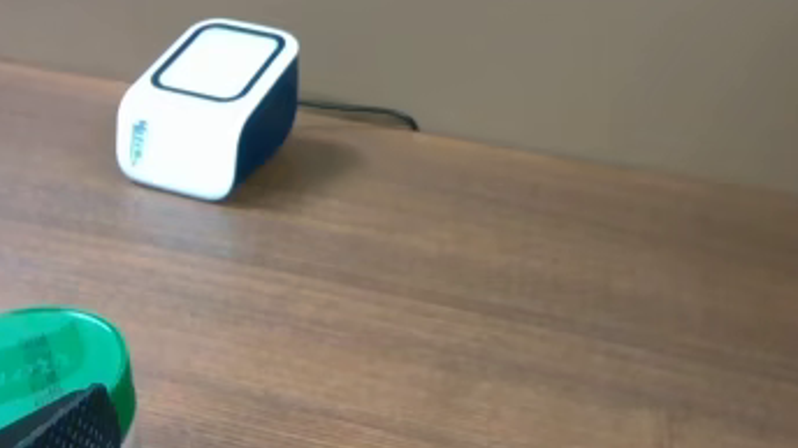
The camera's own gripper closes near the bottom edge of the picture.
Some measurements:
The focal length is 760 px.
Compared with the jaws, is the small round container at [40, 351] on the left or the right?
Easy: left.
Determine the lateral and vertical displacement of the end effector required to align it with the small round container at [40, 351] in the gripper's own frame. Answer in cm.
Go 14.1 cm left and 8.6 cm down.
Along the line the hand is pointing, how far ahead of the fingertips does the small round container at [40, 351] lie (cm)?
Close to 11.8 cm.
